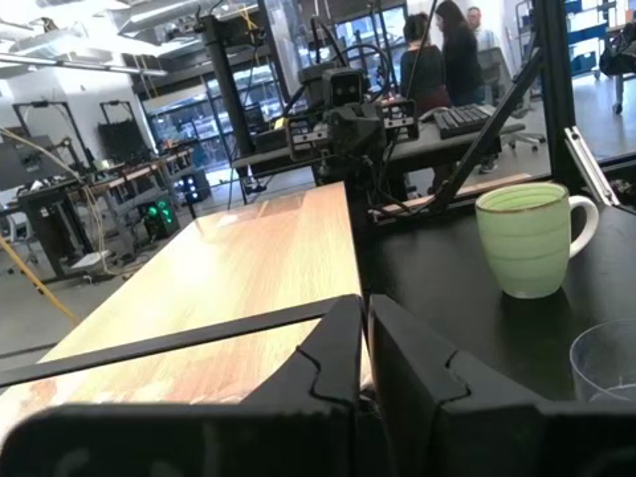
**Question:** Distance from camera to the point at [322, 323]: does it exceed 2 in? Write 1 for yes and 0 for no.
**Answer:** 1

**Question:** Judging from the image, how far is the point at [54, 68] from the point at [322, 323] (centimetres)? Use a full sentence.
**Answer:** The real-world distance between the point at [54, 68] and the point at [322, 323] is approximately 630.1 cm.

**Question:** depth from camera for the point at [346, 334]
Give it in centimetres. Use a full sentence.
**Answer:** The distance from the camera to the point at [346, 334] is 8.1 cm.

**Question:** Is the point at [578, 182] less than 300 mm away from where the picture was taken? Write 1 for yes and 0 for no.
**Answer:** 0

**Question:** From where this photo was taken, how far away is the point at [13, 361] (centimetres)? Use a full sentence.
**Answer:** From the lens, the point at [13, 361] is about 286.7 cm away.

